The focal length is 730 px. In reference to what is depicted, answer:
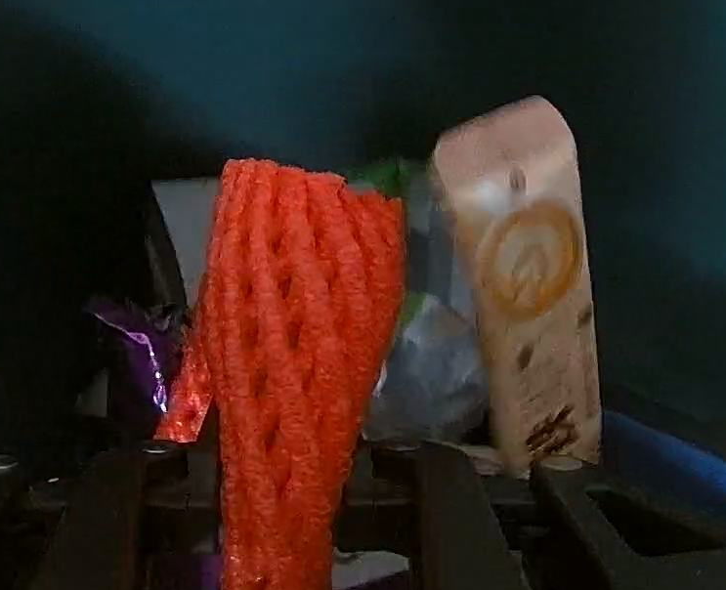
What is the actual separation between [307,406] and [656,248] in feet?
0.502

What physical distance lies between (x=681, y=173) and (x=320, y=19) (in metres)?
0.114

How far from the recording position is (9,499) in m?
0.081

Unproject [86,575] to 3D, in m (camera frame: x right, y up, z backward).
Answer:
(-0.027, -0.029, -0.066)

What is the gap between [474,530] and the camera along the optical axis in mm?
80

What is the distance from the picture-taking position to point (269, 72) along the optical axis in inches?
8.21

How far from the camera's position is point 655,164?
0.208 metres

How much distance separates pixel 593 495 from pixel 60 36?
15.0 cm

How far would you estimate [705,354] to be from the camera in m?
0.202

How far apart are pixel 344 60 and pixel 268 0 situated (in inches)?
1.48

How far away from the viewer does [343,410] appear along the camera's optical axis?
0.365 feet

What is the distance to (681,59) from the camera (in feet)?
0.584

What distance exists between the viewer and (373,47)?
0.671ft

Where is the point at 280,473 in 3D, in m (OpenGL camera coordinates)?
(-0.012, -0.027, -0.106)

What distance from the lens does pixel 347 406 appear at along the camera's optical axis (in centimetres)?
11.2

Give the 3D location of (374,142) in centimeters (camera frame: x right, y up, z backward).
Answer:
(0.5, 5.6, -26.2)
